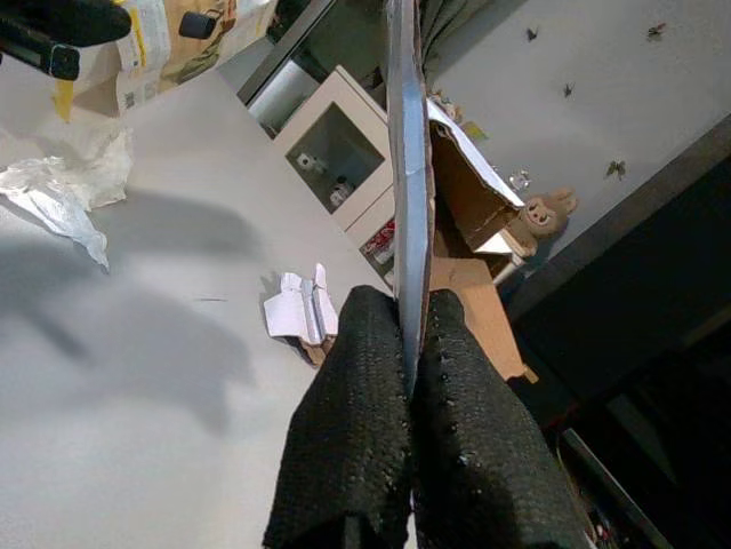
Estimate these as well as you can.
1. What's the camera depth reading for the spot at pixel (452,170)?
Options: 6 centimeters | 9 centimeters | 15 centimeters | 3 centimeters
15 centimeters
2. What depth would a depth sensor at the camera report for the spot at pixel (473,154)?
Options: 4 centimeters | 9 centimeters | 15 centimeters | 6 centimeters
15 centimeters
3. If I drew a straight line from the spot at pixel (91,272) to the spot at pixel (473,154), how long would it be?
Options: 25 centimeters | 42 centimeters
25 centimeters
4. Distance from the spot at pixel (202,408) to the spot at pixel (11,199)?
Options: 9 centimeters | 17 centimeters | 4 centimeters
17 centimeters
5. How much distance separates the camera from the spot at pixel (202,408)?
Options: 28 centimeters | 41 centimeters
28 centimeters
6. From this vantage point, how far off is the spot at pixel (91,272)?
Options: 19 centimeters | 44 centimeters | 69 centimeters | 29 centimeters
29 centimeters
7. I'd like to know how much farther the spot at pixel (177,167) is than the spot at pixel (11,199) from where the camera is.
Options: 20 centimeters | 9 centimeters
20 centimeters
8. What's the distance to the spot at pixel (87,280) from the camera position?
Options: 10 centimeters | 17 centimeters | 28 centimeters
28 centimeters
